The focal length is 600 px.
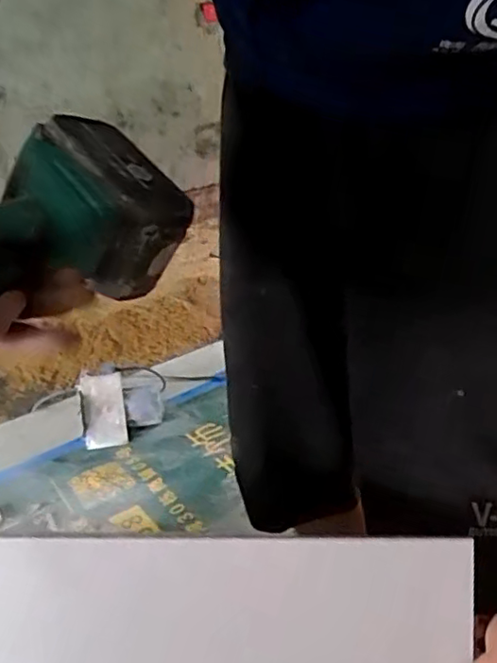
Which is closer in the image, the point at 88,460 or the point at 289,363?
the point at 289,363

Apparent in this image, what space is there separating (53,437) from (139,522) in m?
0.587

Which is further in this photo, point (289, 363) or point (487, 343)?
point (289, 363)

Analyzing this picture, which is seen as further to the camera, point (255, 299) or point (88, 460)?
point (88, 460)

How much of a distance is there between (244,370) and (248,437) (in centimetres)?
6.4

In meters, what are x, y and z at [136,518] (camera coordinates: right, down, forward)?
(-0.219, 0.367, 1.180)

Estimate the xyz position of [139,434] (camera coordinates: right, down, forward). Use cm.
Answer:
(-26.3, 24.9, 145.4)

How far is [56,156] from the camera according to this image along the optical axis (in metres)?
0.384

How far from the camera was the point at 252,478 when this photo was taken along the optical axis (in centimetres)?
55.6

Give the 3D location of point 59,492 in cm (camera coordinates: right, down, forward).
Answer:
(-40.3, 34.5, 129.5)

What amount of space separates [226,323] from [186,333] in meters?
1.496

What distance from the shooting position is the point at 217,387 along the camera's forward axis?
1.597 metres

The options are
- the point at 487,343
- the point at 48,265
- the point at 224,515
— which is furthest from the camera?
the point at 224,515

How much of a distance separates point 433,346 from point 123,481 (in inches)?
37.51

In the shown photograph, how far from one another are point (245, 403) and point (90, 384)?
0.967m

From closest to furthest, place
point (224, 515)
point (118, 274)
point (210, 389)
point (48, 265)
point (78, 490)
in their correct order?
point (48, 265), point (118, 274), point (224, 515), point (78, 490), point (210, 389)

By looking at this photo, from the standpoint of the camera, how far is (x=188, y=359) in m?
1.887

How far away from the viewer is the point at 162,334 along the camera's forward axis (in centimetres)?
205.6

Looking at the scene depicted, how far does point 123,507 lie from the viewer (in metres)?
1.211

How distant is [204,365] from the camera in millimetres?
1835

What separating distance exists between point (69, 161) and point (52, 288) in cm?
9.7

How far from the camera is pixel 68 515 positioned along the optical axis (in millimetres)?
1231

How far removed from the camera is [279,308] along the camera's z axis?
0.541m
